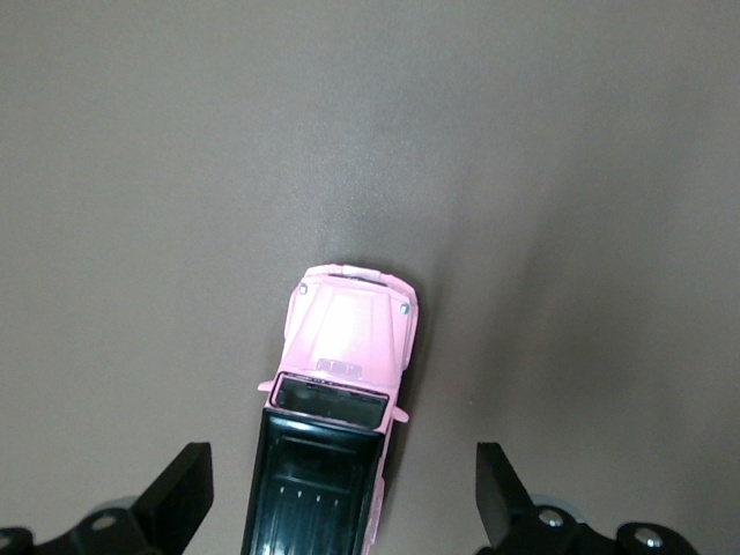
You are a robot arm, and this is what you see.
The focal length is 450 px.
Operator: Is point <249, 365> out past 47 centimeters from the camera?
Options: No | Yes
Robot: No
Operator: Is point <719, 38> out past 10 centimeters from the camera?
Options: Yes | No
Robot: Yes
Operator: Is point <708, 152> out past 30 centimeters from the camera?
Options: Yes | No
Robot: No
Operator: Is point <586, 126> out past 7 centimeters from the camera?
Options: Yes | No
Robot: Yes
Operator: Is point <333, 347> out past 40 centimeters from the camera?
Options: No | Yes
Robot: No
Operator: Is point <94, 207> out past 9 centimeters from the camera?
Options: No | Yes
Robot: Yes
